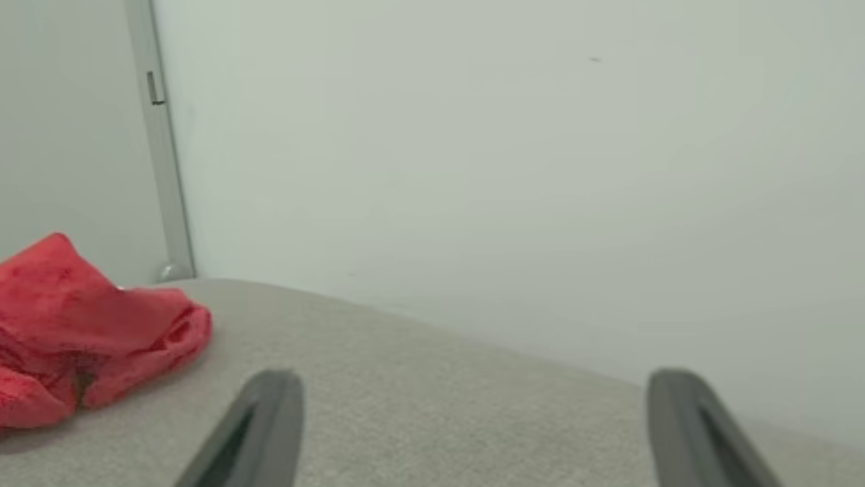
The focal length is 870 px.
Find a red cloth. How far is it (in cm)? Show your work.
Location: (36, 340)
Edges: (13, 258), (67, 414)
Apparent size = √((67 − 13)² + (414 − 258)²) = 165 px
Physical size ≈ 8.1 cm
Depth = focal length × physical size ÷ apparent size = 870 × 8.1 ÷ 165 = 42.7 cm
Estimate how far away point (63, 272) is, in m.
0.425
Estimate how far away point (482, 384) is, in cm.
49.0
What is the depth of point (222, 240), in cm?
99.4
